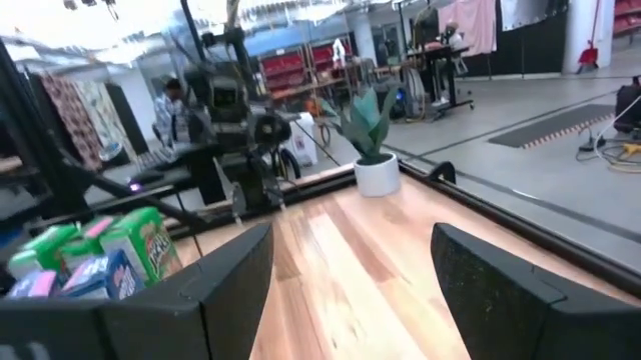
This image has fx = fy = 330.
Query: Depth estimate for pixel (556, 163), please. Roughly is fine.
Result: 279 cm.
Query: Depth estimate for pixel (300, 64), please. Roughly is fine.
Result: 521 cm.
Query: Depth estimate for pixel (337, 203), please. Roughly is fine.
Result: 75 cm.
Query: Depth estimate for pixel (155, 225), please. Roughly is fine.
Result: 45 cm.
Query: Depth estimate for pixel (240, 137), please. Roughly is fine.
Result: 62 cm.
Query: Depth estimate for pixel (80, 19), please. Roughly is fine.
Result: 427 cm.
